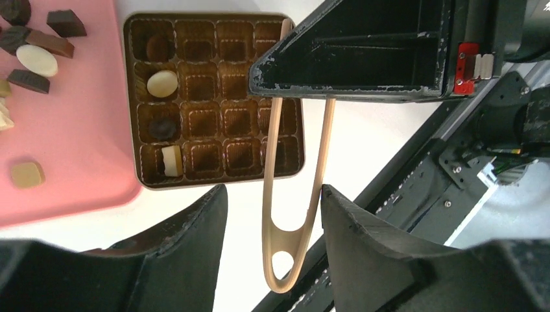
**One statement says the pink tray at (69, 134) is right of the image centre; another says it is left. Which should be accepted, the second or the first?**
the second

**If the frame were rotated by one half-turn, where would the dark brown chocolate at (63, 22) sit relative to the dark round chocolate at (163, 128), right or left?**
right

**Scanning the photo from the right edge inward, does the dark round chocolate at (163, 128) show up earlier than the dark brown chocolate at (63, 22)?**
yes

